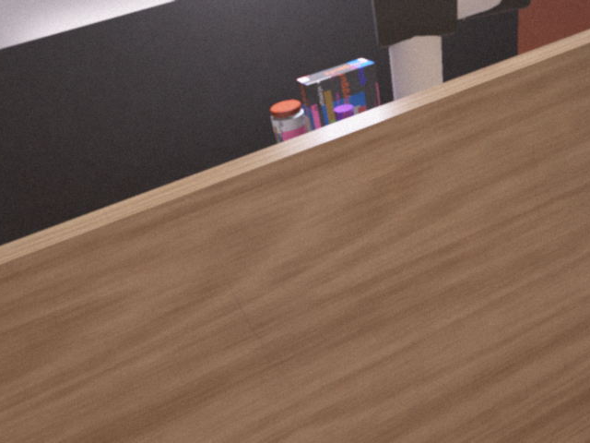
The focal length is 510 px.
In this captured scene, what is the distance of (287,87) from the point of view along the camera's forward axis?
4.483 feet

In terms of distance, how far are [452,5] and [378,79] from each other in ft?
2.70

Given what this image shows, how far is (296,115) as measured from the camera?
111.3 cm

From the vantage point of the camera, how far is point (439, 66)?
0.74 metres

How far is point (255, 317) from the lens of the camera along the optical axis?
0.31m

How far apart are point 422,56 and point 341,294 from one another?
49.5cm

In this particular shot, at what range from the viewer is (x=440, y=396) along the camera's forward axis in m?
0.42

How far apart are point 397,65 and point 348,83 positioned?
335 mm

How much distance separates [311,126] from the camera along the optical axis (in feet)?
3.61

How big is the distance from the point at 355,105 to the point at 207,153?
0.45 meters

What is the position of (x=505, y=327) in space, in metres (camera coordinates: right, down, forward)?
(0.168, 0.084, 0.413)

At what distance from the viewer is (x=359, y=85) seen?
1074 millimetres

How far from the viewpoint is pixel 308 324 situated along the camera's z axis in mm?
327

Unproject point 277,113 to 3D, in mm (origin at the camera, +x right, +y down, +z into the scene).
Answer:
(-37, -231, 1109)

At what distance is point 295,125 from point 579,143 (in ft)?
2.62

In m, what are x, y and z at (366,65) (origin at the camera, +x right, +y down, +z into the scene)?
(0.147, -0.320, 1.061)

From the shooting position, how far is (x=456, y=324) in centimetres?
38.7

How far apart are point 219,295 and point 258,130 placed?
1132mm
